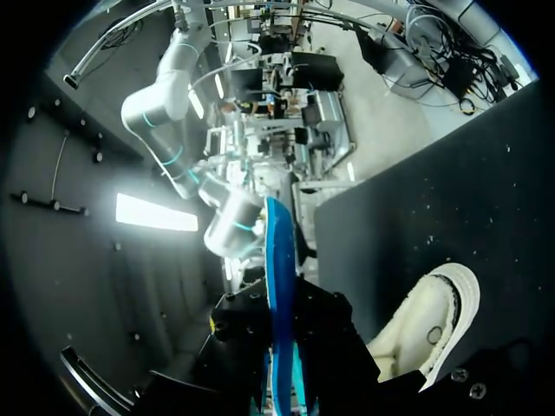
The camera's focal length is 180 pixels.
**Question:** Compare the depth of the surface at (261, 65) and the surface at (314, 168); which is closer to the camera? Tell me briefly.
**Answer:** That would be the surface at (314, 168).

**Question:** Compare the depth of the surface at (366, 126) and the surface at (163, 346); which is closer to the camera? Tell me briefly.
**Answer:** That would be the surface at (366, 126).

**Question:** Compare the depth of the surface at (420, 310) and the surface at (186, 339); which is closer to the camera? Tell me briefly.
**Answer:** That would be the surface at (420, 310).

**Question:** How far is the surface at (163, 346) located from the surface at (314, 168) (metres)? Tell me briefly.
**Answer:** Estimated: 4.33 meters.

